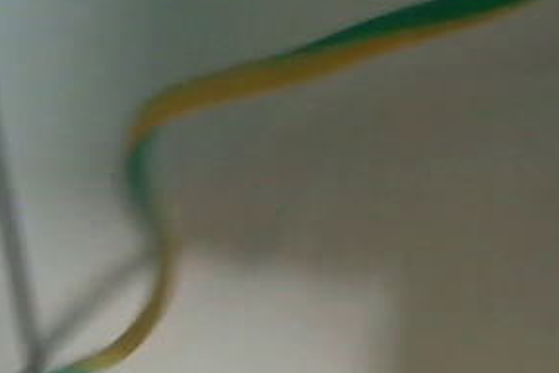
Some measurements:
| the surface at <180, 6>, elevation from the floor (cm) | 0.0 |
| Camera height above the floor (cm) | 9.2 |
